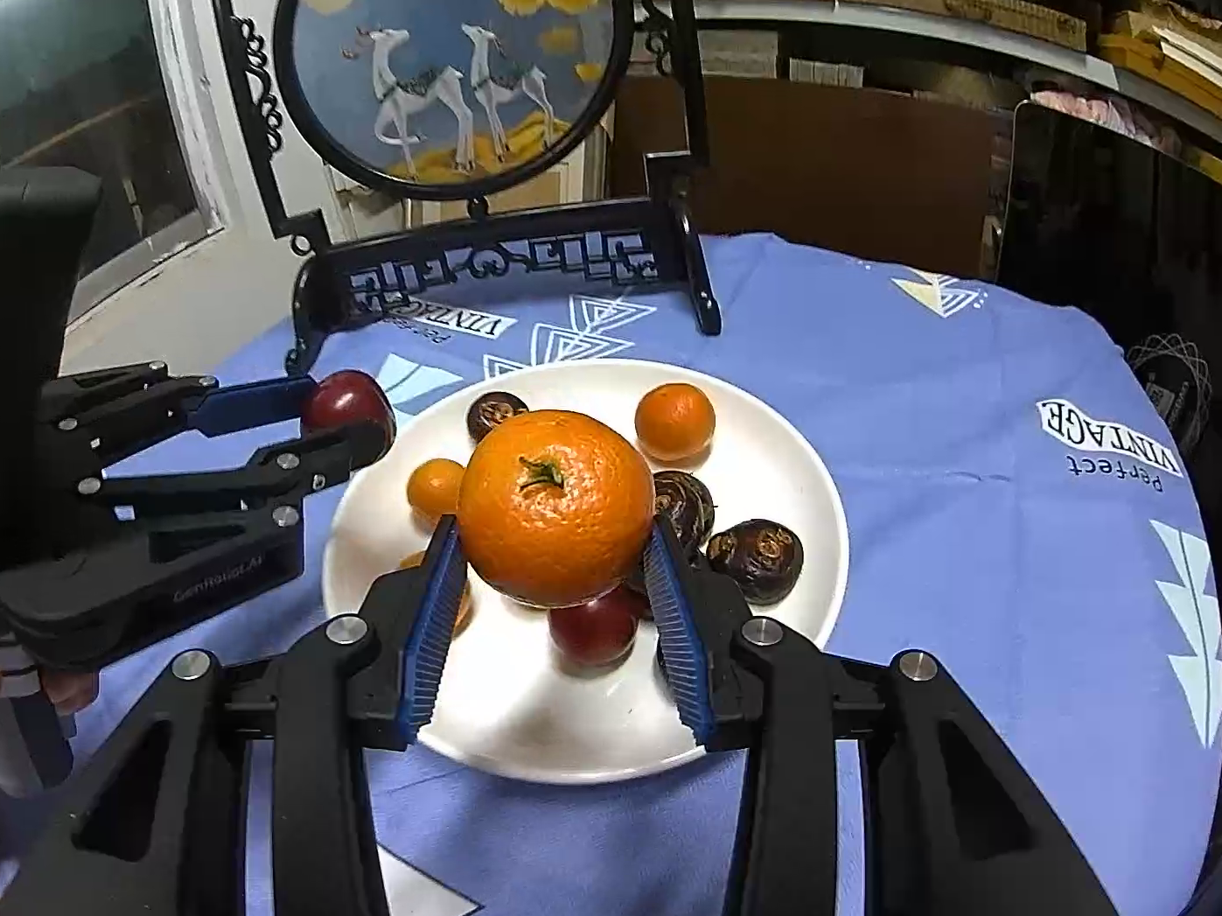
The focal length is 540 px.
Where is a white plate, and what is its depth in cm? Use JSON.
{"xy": [806, 497], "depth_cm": 24.8}
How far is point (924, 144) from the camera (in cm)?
75.5
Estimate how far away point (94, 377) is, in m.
0.146
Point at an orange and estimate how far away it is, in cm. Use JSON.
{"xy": [555, 506], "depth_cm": 10.1}
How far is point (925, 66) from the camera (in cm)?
72.2
